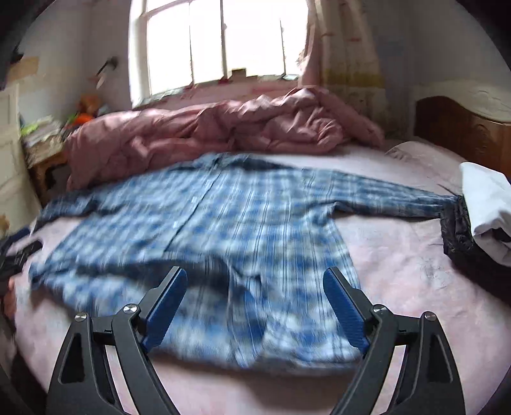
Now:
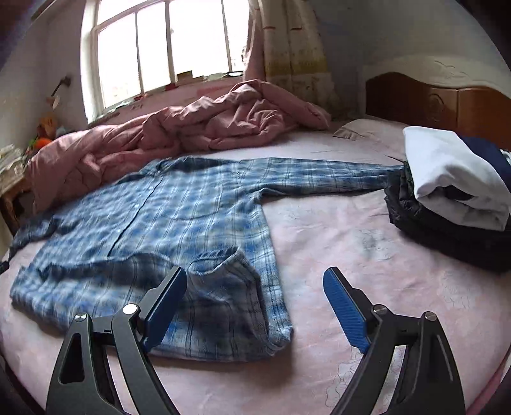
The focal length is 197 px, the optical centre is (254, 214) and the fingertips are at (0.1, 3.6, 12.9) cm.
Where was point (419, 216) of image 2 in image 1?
[470, 251]
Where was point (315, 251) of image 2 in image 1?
[387, 273]
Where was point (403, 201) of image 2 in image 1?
[458, 235]
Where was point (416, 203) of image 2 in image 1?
[469, 239]
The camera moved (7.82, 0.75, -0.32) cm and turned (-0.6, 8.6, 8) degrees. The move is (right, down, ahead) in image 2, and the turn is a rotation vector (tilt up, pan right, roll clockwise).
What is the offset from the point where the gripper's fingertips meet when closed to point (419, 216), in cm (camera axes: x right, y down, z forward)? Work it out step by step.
Match in image 1: (470, 251)
Lens distortion: too large to triangulate
Estimated depth ~ 20.6 cm
Right of the camera ~ 23.5 cm
Down from the camera ~ 0.2 cm
From the fingertips = (right, down, depth) - fingertips = (23.5, 0.2, 20.6) - (0.1, 3.6, 12.9) = (23.4, -3.4, 7.7) cm
Would the fingertips close on that exact spot? no
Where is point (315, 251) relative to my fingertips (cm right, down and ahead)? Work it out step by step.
Match in image 1: (387, 273)
Lens distortion: too large to triangulate
Estimated depth ~ 24.6 cm
Right of the camera ~ 8.0 cm
Down from the camera ~ 4.7 cm
From the fingertips = (right, down, depth) - fingertips = (8.0, 4.7, 24.6) - (0.1, 3.6, 12.9) = (7.9, 1.1, 11.7) cm
Would the fingertips close on that exact spot? no
